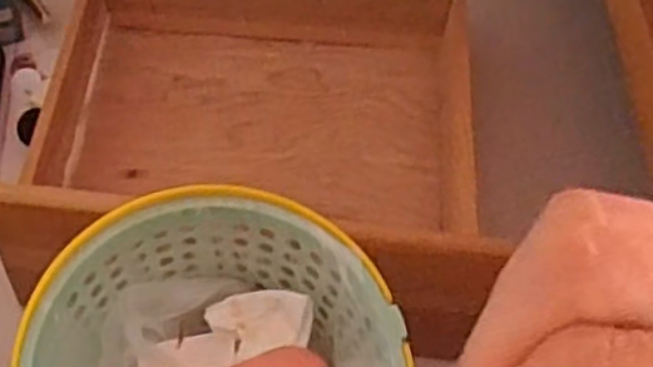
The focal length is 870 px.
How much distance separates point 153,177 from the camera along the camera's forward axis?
0.770 m

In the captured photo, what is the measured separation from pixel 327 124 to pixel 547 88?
0.292 meters

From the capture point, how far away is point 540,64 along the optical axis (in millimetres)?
983

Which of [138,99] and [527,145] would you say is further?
[527,145]

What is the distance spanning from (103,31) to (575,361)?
788mm

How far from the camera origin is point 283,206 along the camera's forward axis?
524 mm

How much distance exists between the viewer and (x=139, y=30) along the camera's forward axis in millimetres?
866

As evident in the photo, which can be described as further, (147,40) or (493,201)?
(493,201)

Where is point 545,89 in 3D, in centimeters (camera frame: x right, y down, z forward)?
(23.8, -10.3, 98.3)

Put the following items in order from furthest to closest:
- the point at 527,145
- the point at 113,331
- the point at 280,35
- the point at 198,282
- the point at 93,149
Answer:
the point at 527,145, the point at 280,35, the point at 93,149, the point at 198,282, the point at 113,331

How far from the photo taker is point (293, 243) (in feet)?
1.796

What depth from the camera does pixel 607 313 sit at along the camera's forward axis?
142mm

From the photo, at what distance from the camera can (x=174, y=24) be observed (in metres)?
0.858

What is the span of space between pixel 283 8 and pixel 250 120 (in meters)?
0.121

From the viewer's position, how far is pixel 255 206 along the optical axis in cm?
52.8

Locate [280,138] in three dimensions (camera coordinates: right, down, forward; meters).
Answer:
(-0.044, -0.042, 0.814)

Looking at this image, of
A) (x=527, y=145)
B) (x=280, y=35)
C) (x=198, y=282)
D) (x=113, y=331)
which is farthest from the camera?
(x=527, y=145)

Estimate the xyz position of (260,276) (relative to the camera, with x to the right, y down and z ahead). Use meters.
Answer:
(-0.046, 0.063, 0.589)

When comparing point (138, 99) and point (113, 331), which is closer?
point (113, 331)

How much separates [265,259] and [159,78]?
0.341 metres

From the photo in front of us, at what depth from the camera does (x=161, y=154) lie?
793mm

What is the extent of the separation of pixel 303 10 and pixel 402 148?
0.176 metres

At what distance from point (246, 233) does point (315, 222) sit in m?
0.058
